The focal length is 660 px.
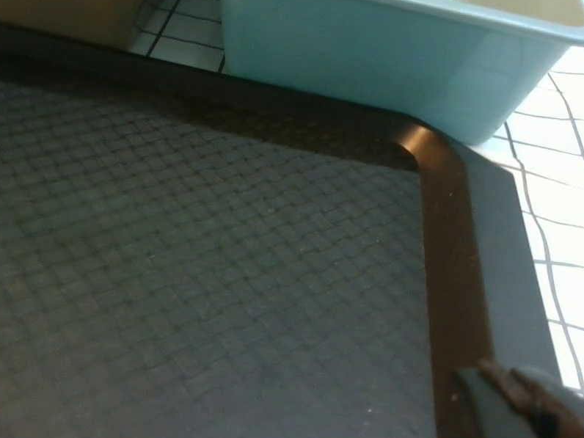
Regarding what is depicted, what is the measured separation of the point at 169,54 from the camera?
417 millimetres

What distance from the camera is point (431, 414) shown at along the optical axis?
25.7 cm

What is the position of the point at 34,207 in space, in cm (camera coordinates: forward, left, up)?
(29.7, 11.8, 0.5)

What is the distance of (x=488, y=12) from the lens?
33.2 cm

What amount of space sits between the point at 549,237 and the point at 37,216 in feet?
0.85

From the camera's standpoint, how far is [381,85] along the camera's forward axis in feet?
1.24

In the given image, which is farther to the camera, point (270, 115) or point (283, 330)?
point (270, 115)

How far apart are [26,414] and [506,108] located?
29.4 centimetres

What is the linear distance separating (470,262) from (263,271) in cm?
8.9

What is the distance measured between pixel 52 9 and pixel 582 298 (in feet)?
1.04

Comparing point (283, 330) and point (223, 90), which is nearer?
point (283, 330)

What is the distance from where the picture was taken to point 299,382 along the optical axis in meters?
0.26

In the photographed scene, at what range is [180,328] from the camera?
26.4 cm

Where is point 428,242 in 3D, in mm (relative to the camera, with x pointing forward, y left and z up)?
(328, -66, -11)

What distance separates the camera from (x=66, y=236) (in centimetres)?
28.8

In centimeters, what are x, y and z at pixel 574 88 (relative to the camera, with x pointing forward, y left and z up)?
(49.2, -19.7, 9.2)

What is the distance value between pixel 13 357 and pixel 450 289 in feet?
0.59

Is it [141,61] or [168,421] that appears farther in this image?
[141,61]

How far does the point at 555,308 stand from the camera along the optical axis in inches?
12.71

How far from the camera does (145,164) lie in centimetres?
33.4

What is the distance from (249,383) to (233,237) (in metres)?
0.08
